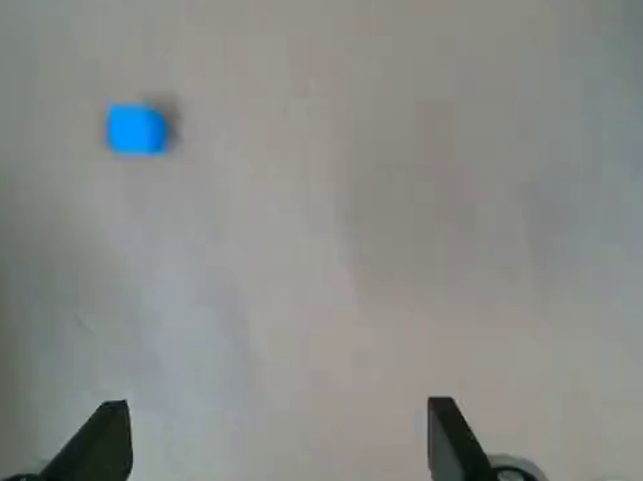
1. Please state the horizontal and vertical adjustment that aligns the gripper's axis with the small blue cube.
Left 7.4 cm, up 9.0 cm.
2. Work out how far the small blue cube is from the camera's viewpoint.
23.8 cm.
